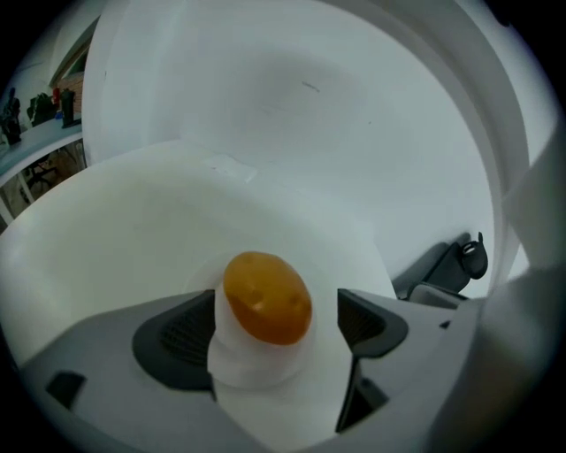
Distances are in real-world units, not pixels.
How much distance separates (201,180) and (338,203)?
38.3 centimetres

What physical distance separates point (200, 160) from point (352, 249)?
1.500ft

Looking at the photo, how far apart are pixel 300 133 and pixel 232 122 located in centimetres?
19.7

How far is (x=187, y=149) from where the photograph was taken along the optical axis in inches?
12.03

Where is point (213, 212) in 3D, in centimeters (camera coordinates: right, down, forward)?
(-11.5, -2.3, 20.6)

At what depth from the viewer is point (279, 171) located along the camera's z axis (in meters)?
0.38

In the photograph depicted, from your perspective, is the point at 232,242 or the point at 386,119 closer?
the point at 232,242

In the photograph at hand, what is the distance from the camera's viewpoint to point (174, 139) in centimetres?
31.6

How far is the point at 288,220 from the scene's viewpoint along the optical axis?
280 millimetres

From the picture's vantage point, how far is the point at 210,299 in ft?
0.23

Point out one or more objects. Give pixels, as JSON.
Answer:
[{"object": "plate", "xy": [257, 364]}, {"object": "food", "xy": [266, 297]}]

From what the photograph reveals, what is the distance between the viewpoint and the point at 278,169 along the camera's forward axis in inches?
14.83

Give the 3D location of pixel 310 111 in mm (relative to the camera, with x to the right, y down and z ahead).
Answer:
(71, -289, 270)

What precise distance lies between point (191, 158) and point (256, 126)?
0.630 feet

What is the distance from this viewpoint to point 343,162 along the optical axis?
12.97 inches

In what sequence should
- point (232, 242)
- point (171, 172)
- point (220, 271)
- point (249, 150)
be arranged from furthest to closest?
point (249, 150) → point (171, 172) → point (232, 242) → point (220, 271)

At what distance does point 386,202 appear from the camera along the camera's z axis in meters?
0.36

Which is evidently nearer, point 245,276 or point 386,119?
point 245,276
